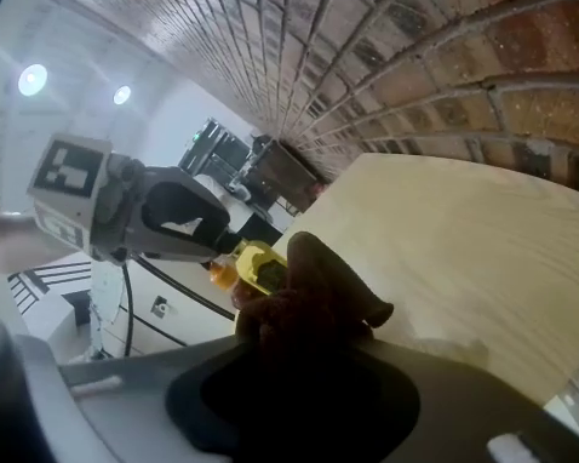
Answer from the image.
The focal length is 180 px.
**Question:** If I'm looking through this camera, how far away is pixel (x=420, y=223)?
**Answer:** Depth: 0.212 metres.

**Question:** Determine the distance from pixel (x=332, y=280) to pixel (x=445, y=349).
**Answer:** Straight line: 0.126 metres.

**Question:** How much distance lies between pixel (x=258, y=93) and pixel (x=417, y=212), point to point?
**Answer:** About 1.018 metres.

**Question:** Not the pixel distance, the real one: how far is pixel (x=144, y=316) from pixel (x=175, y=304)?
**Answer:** 0.552 metres or so.

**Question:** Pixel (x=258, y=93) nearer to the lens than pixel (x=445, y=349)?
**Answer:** no

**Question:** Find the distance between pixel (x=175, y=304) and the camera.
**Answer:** Maybe 1.491 metres.

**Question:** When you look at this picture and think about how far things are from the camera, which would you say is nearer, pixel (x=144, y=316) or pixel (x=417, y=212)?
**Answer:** Pixel (x=417, y=212) is closest.

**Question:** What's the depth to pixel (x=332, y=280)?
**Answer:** Approximately 0.102 metres.

